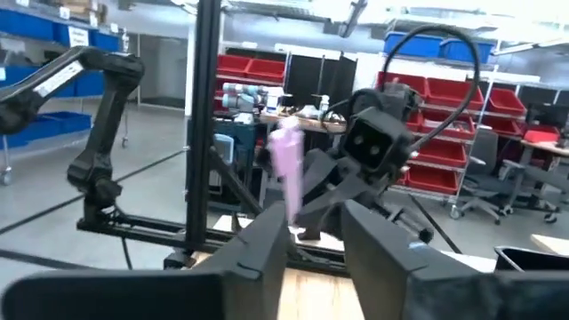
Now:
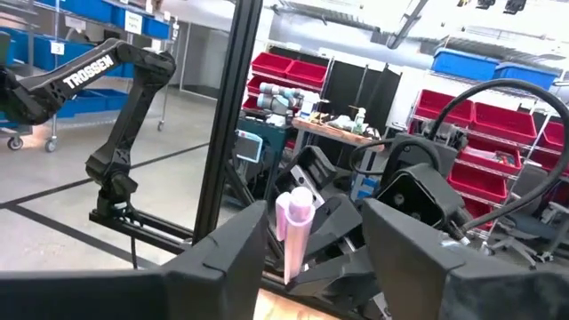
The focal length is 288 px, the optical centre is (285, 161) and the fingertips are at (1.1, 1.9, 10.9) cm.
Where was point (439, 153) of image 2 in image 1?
[386, 99]
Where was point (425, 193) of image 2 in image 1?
[376, 129]
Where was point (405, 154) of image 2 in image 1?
[357, 105]
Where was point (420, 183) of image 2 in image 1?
[371, 123]
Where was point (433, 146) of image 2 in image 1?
[380, 94]
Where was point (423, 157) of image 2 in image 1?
[372, 104]
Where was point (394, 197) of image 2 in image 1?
[354, 140]
